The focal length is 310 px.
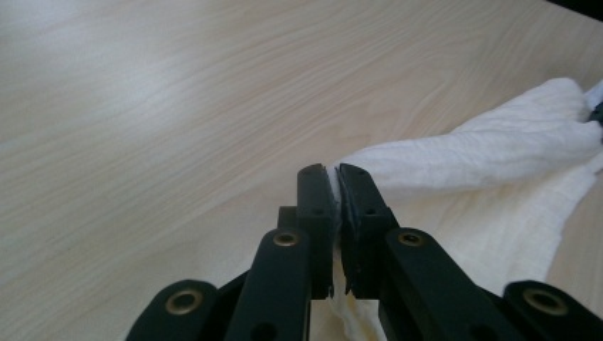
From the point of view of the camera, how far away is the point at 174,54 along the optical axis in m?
0.252

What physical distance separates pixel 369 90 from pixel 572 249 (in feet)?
0.561

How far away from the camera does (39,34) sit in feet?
0.809

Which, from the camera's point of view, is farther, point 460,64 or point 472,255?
point 460,64

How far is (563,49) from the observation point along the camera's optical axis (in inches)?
13.54

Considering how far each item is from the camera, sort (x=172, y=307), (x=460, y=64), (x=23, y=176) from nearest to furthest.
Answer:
(x=172, y=307)
(x=23, y=176)
(x=460, y=64)

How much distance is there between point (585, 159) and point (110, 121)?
335 millimetres

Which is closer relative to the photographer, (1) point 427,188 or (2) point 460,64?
(1) point 427,188

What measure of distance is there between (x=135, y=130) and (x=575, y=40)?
0.476 meters

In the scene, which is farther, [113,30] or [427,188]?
[113,30]

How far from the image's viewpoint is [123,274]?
145 mm

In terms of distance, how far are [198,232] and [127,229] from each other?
36 millimetres

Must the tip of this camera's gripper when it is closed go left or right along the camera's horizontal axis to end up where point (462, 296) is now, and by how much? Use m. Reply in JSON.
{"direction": "right", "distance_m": 0.019}

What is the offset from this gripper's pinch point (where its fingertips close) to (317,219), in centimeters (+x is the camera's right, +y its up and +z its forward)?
(-0.6, -0.5, -3.6)

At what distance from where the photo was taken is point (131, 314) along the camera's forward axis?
135 millimetres

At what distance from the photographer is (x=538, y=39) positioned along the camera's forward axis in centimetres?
35.2

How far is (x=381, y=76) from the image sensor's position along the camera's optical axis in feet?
0.882

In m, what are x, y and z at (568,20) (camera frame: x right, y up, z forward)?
(0.343, 0.194, 0.395)

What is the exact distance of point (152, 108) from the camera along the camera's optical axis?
0.212 metres

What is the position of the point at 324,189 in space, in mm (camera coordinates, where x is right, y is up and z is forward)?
(7, -5, 90)

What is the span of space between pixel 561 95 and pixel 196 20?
12.73 inches

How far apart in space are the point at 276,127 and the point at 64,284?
0.474ft

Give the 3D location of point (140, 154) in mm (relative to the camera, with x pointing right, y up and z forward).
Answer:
(-99, 10, 188)

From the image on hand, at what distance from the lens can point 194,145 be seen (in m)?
0.197

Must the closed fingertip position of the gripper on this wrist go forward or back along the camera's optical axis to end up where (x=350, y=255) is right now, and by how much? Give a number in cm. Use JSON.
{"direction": "back", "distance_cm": 3.2}

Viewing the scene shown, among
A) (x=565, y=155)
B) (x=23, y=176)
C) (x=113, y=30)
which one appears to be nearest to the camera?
(x=23, y=176)

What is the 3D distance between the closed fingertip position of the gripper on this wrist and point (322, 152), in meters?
0.095
